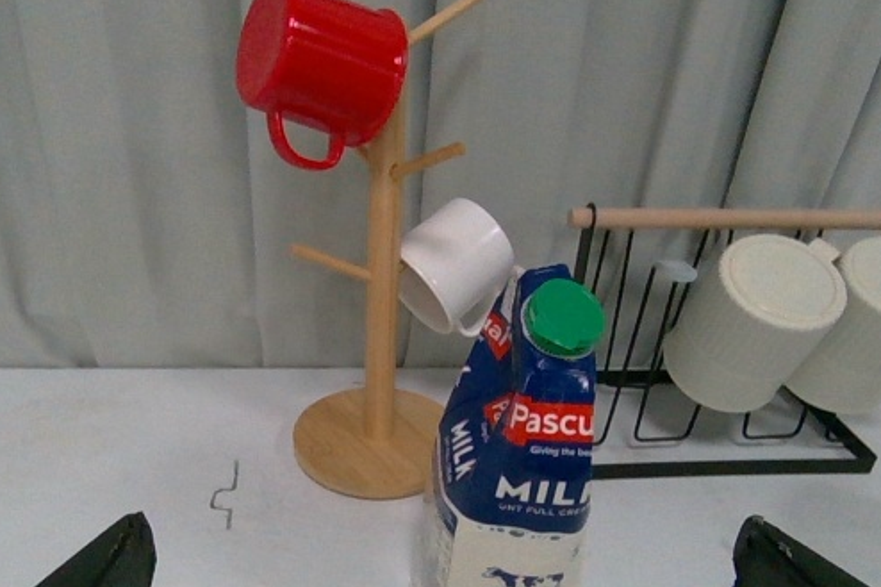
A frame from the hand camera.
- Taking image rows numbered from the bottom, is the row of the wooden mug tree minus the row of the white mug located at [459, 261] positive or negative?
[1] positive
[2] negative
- 2
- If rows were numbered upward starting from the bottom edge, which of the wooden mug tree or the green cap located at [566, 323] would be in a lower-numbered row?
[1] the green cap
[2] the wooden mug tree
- 2
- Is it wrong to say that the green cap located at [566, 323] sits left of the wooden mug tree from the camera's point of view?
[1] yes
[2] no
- 1
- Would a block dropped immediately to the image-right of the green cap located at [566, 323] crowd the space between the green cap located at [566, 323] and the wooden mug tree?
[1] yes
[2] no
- 2
